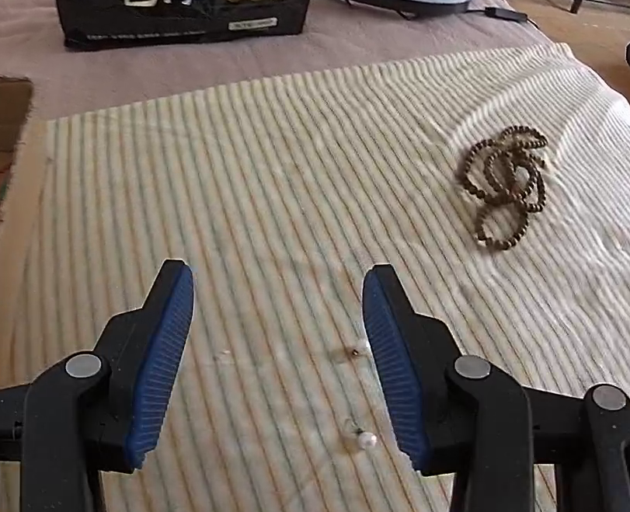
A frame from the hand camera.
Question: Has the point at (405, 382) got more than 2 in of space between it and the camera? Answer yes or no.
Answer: Yes.

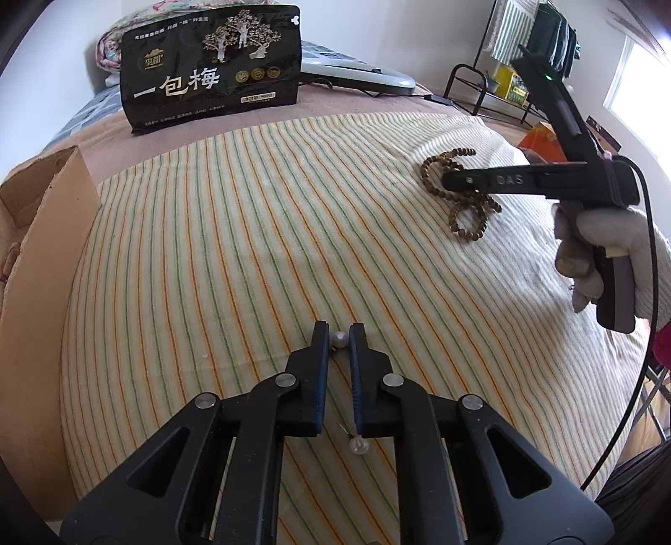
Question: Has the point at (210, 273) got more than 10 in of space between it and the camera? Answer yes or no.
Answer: No.

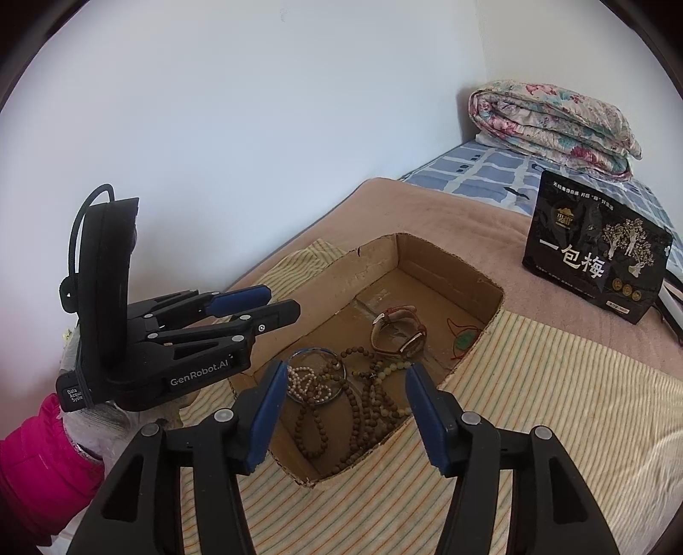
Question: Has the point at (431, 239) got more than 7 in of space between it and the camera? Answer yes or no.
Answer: Yes.

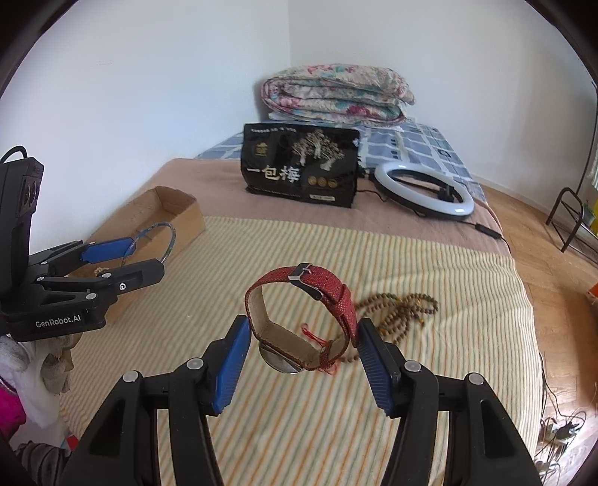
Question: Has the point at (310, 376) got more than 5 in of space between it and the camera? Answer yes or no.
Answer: Yes.

